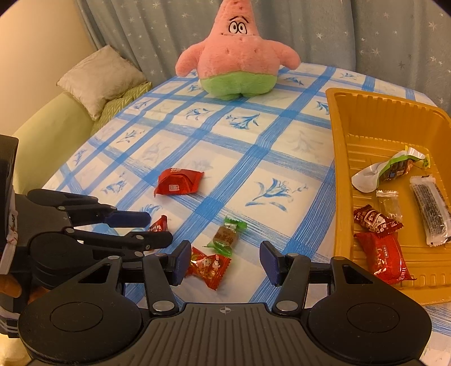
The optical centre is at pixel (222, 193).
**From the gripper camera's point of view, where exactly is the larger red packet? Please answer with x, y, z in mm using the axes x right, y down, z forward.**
-60, -16, 269

